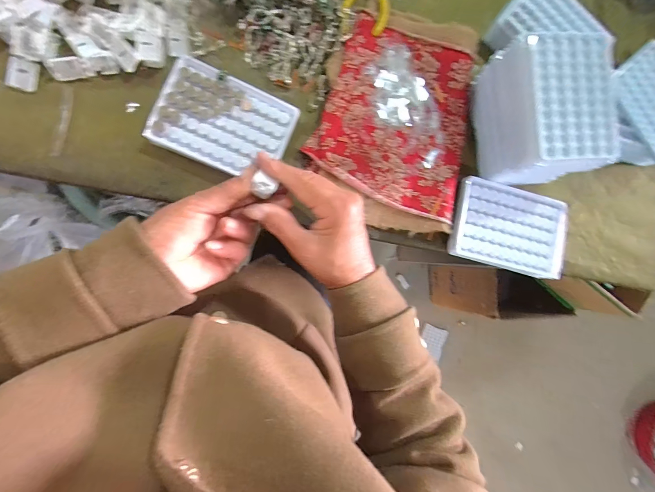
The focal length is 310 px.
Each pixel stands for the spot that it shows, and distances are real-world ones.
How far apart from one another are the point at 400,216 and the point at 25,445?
332 millimetres

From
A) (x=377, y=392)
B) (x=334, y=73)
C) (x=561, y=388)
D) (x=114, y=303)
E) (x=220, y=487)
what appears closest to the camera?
(x=220, y=487)

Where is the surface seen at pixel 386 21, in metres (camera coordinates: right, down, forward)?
(0.066, -0.252, 0.354)

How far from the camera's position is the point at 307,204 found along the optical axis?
253mm

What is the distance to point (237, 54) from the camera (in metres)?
0.34

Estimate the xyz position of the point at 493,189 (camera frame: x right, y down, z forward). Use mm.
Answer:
(196, -67, 372)

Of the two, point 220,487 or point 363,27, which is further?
point 363,27

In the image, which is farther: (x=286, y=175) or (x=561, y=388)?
(x=561, y=388)

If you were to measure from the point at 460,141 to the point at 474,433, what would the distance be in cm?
143.6

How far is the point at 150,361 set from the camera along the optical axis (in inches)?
8.55

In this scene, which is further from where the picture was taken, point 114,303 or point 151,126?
point 151,126

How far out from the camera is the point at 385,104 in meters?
0.35

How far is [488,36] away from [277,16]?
10.00 inches

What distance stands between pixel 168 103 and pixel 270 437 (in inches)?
12.27

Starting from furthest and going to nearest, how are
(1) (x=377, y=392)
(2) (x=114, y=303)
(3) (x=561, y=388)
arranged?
(3) (x=561, y=388) → (1) (x=377, y=392) → (2) (x=114, y=303)

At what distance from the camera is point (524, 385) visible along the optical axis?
3.807 ft

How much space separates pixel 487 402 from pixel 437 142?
51.62 inches

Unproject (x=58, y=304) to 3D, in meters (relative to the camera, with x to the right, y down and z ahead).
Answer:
(-0.177, 0.038, 0.206)

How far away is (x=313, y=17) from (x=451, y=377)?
1.42 meters

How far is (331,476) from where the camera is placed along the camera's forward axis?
16.8 centimetres

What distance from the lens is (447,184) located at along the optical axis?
35.9cm

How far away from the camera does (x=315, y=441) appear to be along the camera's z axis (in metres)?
0.18

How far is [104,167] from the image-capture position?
12.46 inches
